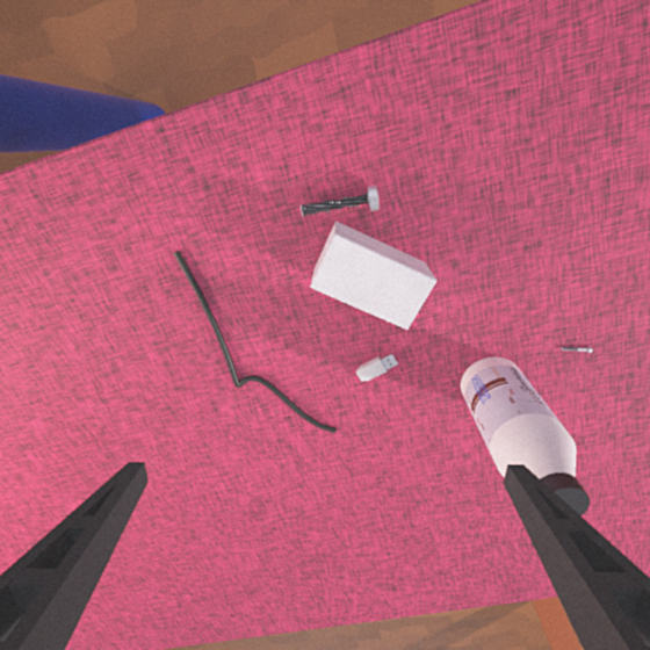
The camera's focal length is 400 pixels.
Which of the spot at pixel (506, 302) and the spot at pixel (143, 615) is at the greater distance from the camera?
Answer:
The spot at pixel (143, 615)
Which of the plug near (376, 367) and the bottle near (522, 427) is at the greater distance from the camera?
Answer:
The plug
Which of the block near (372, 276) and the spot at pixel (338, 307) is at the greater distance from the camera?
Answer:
The spot at pixel (338, 307)
